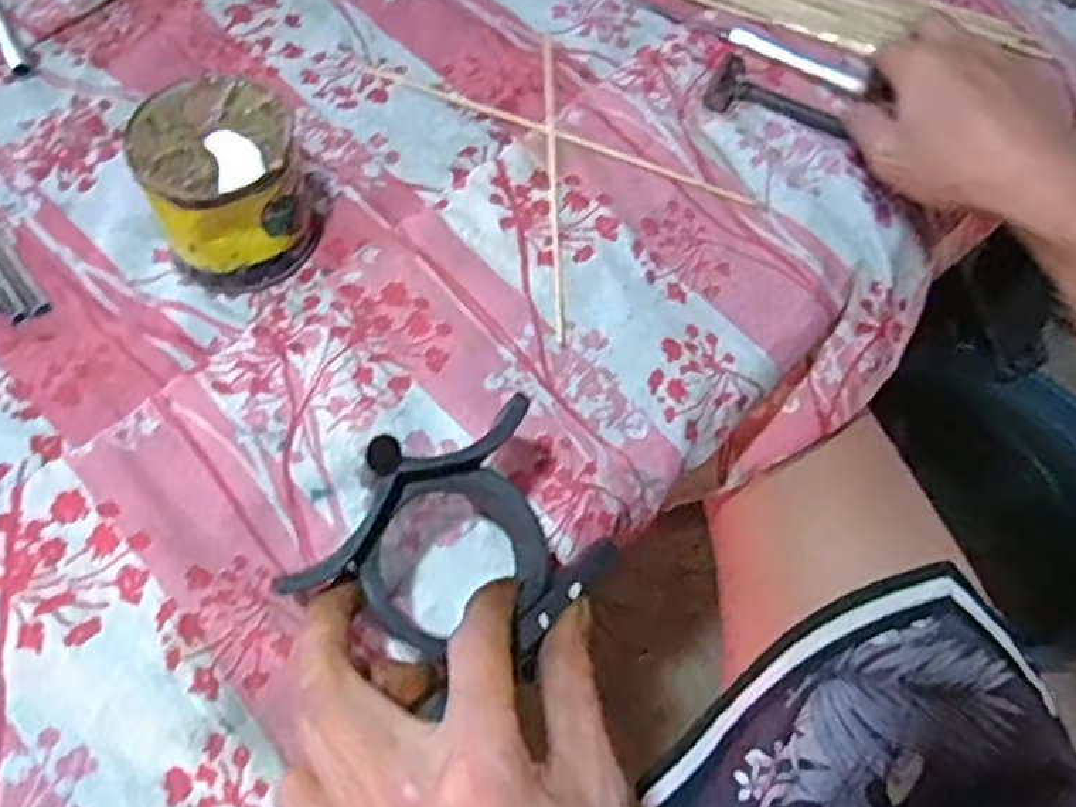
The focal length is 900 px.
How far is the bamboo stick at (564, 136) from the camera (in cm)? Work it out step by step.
Edges: (366, 65), (755, 208)
True span: about 23.2 cm
Span in pixels = sqrt((755 - 366)^2 + (208 - 65)^2) = 414 px
Depth = focal length * true span / span in pixels = 900 * 23.2 / 414 = 50.4 cm
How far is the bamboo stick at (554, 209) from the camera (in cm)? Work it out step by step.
Edges: (546, 38), (560, 342)
True span: about 16.4 cm
Span in pixels = sqrt((560 - 546)^2 + (342 - 38)^2) = 304 px
Depth = focal length * true span / span in pixels = 900 * 16.4 / 304 = 48.6 cm
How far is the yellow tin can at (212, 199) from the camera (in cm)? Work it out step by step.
Edges: (180, 82), (279, 282)
True span: about 10.6 cm
Span in pixels = sqrt((279 - 180)^2 + (282 - 82)^2) = 223 px
Depth = focal length * true span / span in pixels = 900 * 10.6 / 223 = 42.8 cm
